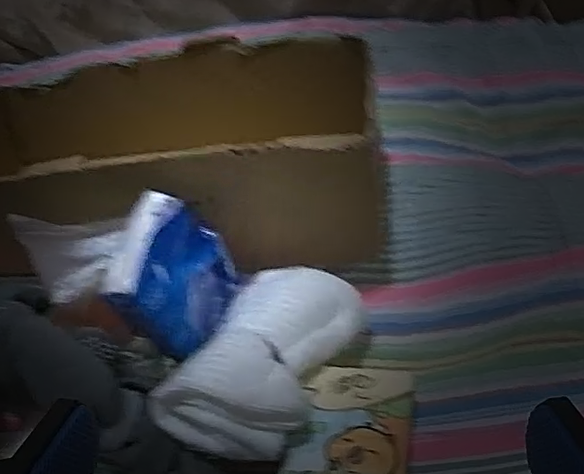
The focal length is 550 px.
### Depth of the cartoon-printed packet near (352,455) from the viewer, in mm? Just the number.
183

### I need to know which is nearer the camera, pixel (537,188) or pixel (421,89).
pixel (537,188)

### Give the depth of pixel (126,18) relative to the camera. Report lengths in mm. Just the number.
486

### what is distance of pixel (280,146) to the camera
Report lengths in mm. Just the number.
212

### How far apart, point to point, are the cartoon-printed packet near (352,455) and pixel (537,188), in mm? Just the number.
192

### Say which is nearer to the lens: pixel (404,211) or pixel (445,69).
pixel (404,211)

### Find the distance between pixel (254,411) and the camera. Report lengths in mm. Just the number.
178

